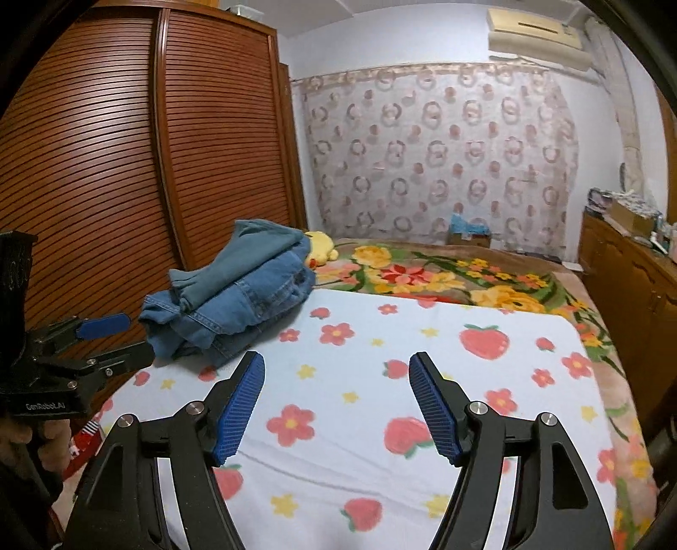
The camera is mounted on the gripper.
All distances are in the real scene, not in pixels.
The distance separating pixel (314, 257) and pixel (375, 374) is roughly ninety-three centimetres.
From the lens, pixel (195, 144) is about seventy-five centimetres away.
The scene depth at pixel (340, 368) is thirty-two centimetres.
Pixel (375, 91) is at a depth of one hundred sixty centimetres.
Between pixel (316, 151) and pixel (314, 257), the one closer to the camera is pixel (314, 257).
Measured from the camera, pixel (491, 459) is five centimetres away.
